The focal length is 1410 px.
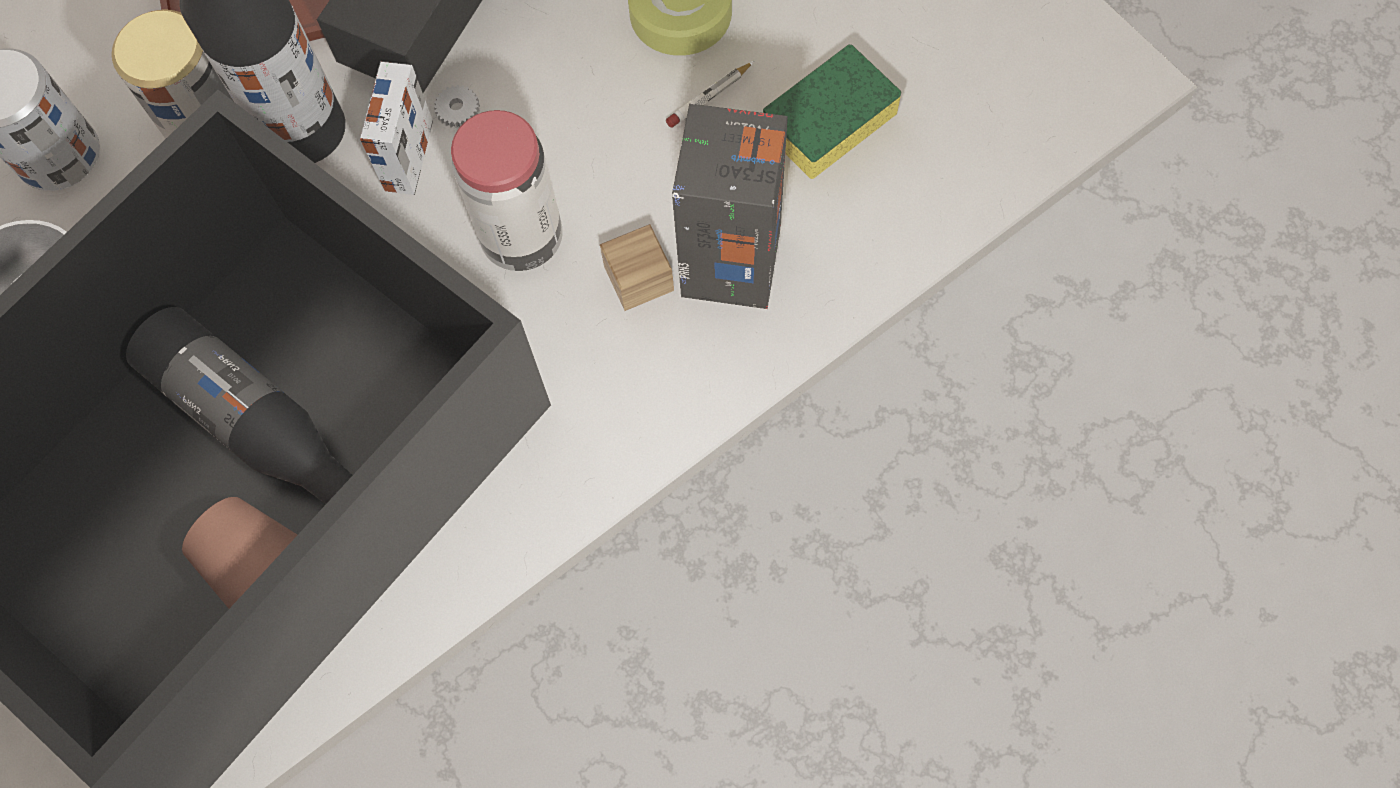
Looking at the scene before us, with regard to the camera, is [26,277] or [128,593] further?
[128,593]

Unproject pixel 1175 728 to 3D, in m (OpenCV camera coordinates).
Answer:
(0.572, 0.402, 1.690)

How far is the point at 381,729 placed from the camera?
5.617 feet

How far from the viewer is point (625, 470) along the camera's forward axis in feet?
3.630

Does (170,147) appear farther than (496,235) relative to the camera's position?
No

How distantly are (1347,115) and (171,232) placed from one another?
161.9cm

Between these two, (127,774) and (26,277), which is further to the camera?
(26,277)

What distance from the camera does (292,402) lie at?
3.559 ft

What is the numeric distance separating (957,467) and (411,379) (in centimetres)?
88.8

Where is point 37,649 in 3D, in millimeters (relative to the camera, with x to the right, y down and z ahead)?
(-487, 188, 1034)

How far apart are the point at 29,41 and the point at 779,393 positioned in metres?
0.750

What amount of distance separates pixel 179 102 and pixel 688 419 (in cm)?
48.7

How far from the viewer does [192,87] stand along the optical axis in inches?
44.71

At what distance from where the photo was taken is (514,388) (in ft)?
3.405

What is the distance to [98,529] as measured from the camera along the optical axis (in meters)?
1.097

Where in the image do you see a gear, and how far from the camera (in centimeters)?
(453, 98), 122.2 centimeters

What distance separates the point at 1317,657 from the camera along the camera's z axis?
1715mm

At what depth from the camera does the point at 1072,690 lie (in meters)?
1.708
